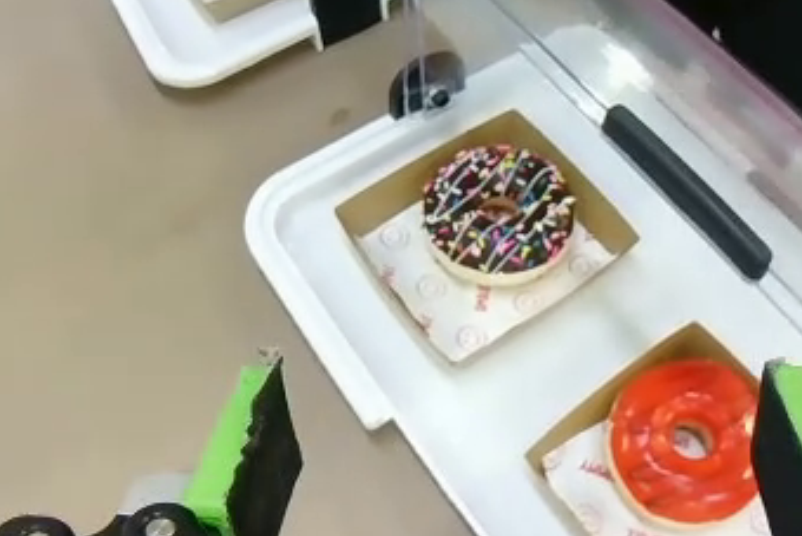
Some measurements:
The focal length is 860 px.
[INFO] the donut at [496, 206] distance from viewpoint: 52.3 cm
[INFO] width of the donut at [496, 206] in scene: 9.1 cm
